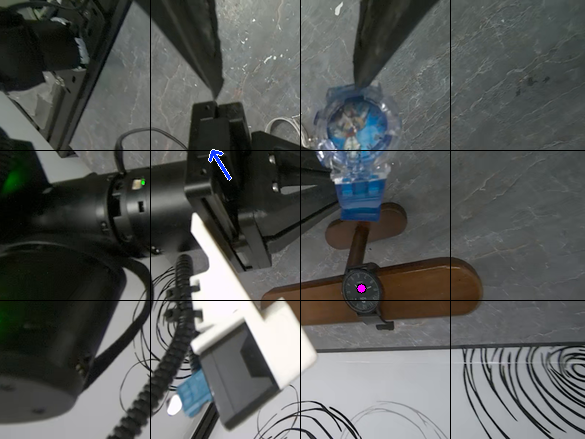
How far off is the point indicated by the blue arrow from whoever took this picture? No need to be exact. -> The depth at the point indicated by the blue arrow is 12 centimetres.
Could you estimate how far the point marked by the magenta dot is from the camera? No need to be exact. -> The camera is separated from the point marked by the magenta dot by 24 centimetres.
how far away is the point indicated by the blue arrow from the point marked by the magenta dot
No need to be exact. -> The direct distance between the point marked by the magenta dot and the point indicated by the blue arrow works out to 19 centimetres.
